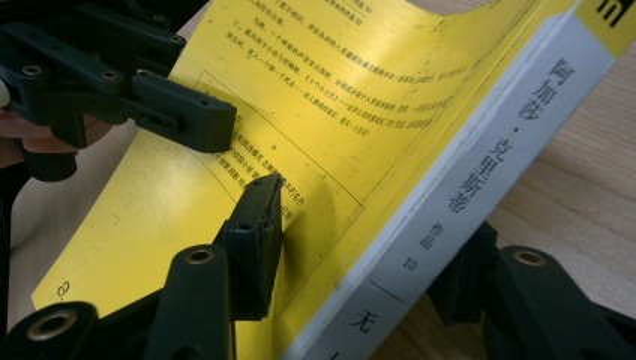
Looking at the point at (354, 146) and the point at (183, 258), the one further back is the point at (354, 146).
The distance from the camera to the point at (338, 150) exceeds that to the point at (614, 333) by 74 millimeters.
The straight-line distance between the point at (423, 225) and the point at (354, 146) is 53 millimeters.
